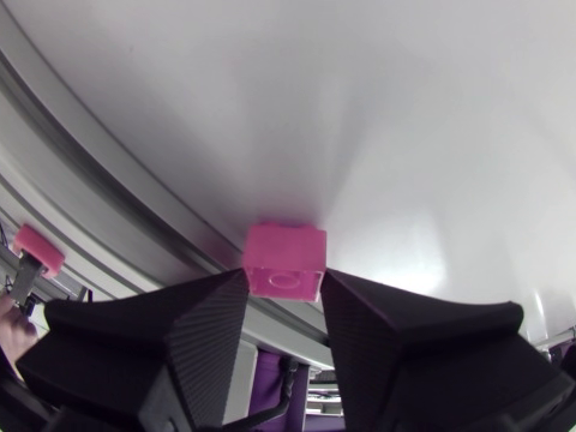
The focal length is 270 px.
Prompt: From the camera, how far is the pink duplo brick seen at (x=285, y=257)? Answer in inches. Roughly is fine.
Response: Its depth is about 4 inches.

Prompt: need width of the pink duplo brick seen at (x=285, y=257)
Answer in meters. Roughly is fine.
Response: Best guess: 0.03 meters.

